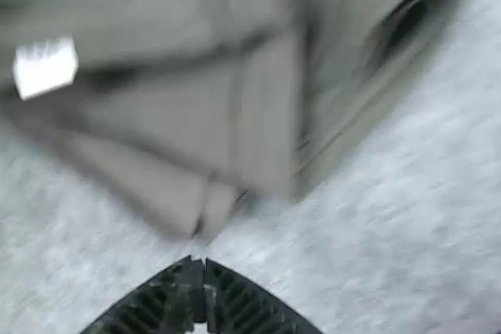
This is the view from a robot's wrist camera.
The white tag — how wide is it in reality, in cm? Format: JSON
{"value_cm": 2.2}
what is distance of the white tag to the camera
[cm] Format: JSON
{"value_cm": 16.9}
